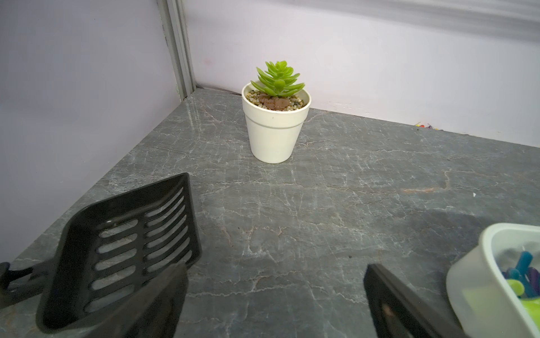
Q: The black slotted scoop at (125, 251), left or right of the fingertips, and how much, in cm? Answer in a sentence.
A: Lining my fingers up with the black slotted scoop at (125, 251) takes a sideways move of 14.0 cm to the left.
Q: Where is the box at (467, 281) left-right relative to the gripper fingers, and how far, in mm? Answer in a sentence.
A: Measured sideways from the fingers, the position of the box at (467, 281) is 162 mm to the right.
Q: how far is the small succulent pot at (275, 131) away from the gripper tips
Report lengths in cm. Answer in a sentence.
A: The small succulent pot at (275, 131) lies roughly 17.4 cm from the fingertips.
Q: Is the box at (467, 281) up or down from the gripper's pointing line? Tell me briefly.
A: It's down.
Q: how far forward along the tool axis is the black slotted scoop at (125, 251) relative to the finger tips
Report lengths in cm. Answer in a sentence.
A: The forward offset of the black slotted scoop at (125, 251) from the gripper's fingertips along the approach axis is 6.5 cm.
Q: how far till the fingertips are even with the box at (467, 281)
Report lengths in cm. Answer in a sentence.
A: For the fingertips to be even with the box at (467, 281), the arm must advance 3.7 cm.
